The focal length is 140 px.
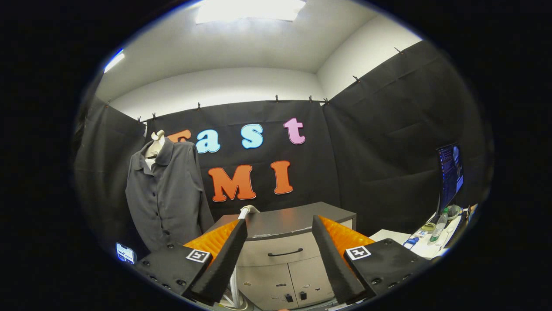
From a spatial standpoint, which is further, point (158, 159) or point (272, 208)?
point (272, 208)

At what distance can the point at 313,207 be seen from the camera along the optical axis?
65.6 centimetres

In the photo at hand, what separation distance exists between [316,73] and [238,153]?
7.957 feet

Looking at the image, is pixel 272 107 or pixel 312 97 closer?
pixel 272 107

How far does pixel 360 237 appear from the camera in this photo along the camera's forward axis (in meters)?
0.084

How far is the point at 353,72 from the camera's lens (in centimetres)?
142.9

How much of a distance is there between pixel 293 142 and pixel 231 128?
62.4cm

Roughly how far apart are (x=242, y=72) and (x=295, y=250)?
2671 mm

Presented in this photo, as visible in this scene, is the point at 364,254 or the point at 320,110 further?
the point at 320,110

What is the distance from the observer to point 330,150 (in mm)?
1426

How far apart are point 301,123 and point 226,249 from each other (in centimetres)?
148.6

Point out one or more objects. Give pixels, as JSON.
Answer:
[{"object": "smaller bright strip light", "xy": [114, 60]}, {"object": "ceiling panel", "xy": [250, 9]}]

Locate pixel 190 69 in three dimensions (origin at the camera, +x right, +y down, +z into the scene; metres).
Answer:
(-1.526, -1.772, 1.717)

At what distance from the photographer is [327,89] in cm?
207.6

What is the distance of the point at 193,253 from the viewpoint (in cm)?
6.1

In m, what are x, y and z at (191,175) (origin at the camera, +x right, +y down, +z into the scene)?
(-0.340, 0.087, 0.502)

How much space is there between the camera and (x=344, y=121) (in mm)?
1318

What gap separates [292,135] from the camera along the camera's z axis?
1.395m
